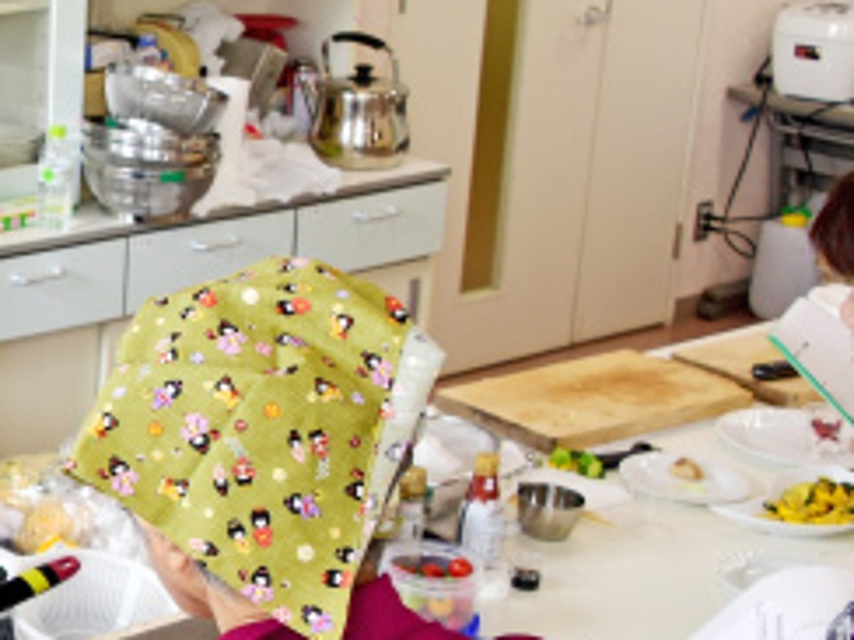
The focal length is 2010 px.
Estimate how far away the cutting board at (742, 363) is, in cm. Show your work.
Edges: (695, 339), (822, 402)
True size: about 26.1 cm
Apparent size = sqrt((822 - 695)^2 + (402 - 339)^2) = 142 px
Distance from the camera = focal length * true size / apparent size = 2010 * 26.1 / 142 = 369.4 cm
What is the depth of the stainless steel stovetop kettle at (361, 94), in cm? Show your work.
Edges: (355, 30), (355, 166)
True size: about 31.7 cm
Apparent size = 166 - 30 = 136 px
Distance from the camera = focal length * true size / apparent size = 2010 * 31.7 / 136 = 468.5 cm
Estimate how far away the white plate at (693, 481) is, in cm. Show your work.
Edges: (619, 467), (752, 491)
True size: about 21.0 cm
Apparent size = sqrt((752 - 619)^2 + (491 - 467)^2) = 135 px
Distance from the camera = focal length * true size / apparent size = 2010 * 21.0 / 135 = 312.7 cm
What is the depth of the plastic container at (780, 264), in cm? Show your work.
Edges: (793, 209), (775, 318)
True size: about 35.4 cm
Apparent size = sqrt((793 - 775)^2 + (318 - 209)^2) = 110 px
Distance from the camera = focal length * true size / apparent size = 2010 * 35.4 / 110 = 646.9 cm
